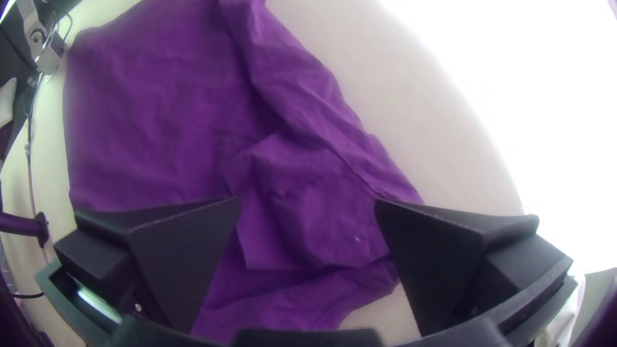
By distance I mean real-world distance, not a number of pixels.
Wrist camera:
[request] Determine the distance from pixel [417, 137] to pixel [200, 98].
[reply] 257mm
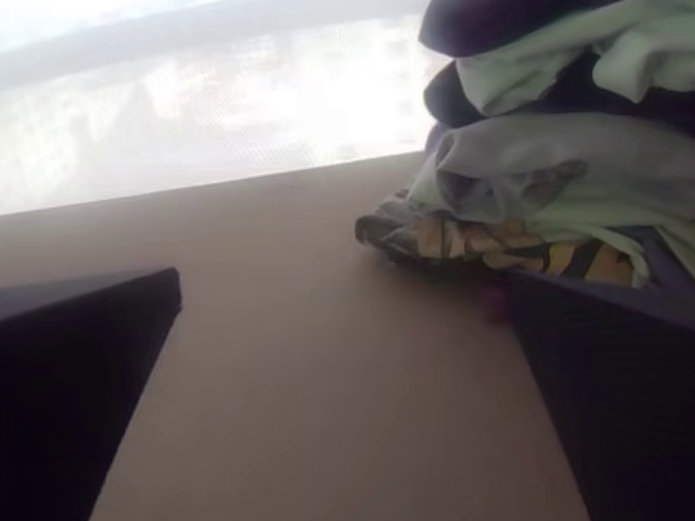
[request] Determine the distance from pixel [445, 289] to pixel [415, 314].
[reply] 31mm
